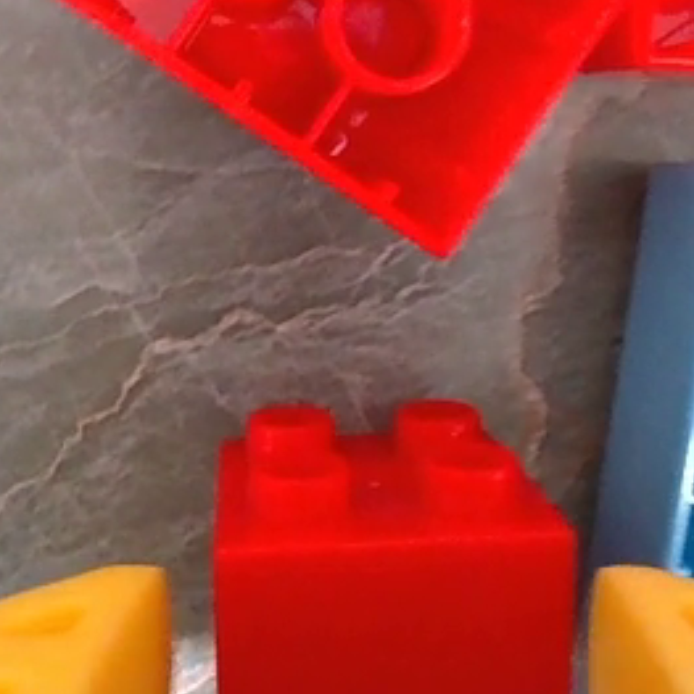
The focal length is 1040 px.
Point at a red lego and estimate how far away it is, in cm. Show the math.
Position in the image: (391, 571)
Edge pixels: (217, 631), (571, 631)
Size in the image = 571 − 217 = 354 px
True size ≈ 3.1 cm
Distance = focal length × true size ÷ size in the image = 1040 × 3.1 ÷ 354 = 9.1 cm
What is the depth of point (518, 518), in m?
0.09
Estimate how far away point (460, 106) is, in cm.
9.8
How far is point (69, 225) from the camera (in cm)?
11.4
